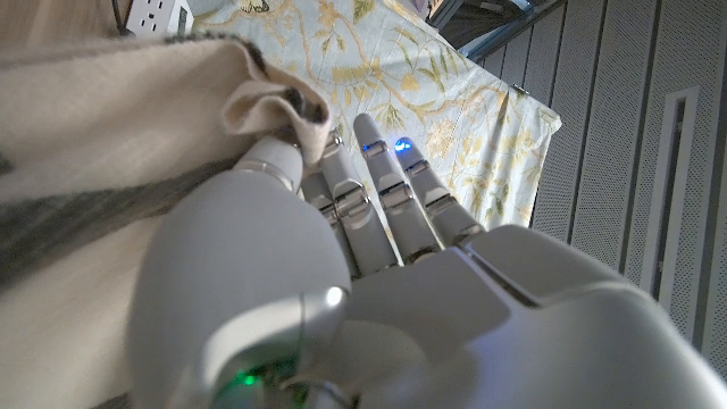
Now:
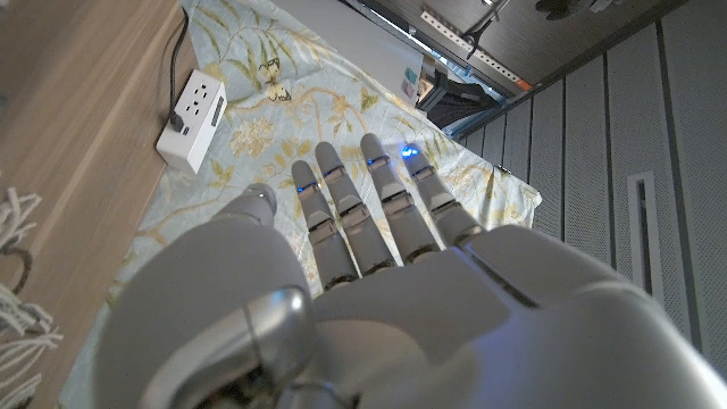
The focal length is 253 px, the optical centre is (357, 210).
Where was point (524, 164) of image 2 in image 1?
[547, 87]
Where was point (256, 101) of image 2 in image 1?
[228, 14]
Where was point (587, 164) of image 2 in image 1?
[622, 81]
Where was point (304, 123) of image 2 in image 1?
[288, 40]
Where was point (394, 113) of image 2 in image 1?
[394, 22]
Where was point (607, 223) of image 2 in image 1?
[633, 149]
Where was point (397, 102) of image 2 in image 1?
[397, 9]
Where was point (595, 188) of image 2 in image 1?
[627, 109]
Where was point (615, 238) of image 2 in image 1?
[639, 165]
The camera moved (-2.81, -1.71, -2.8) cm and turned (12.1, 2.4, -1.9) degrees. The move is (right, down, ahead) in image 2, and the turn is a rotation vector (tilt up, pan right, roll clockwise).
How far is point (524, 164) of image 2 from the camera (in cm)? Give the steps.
In image 1: (547, 87)
Lens distortion: small, but non-square pixels can throw off triangulation
Depth ≈ 156.4 cm
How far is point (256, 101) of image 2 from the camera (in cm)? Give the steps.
In image 1: (228, 14)
Lens distortion: small, but non-square pixels can throw off triangulation
Depth ≈ 50.6 cm
